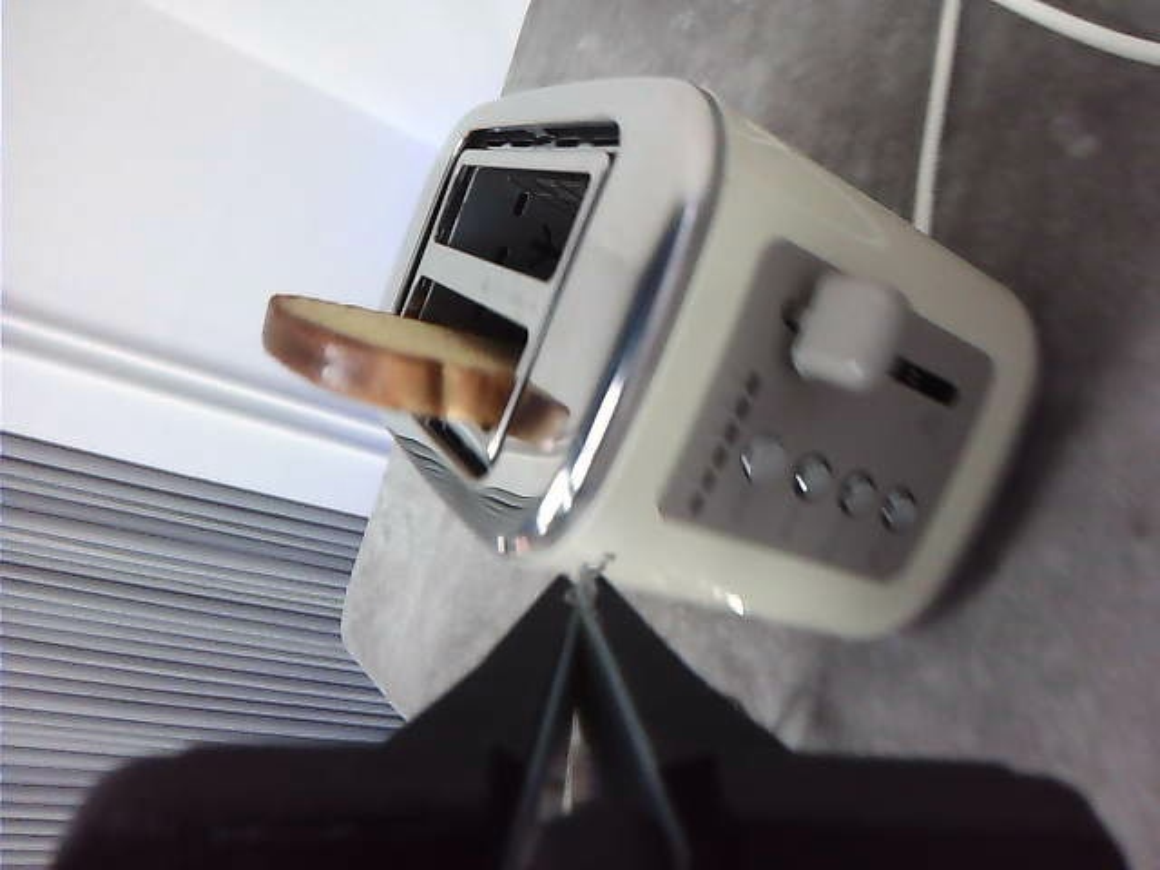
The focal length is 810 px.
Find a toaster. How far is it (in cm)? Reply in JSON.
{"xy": [791, 381], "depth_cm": 24.1}
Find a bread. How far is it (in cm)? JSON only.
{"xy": [388, 361], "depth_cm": 25.1}
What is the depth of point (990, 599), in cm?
30.4
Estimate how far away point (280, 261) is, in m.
1.327
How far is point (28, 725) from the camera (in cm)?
127.0
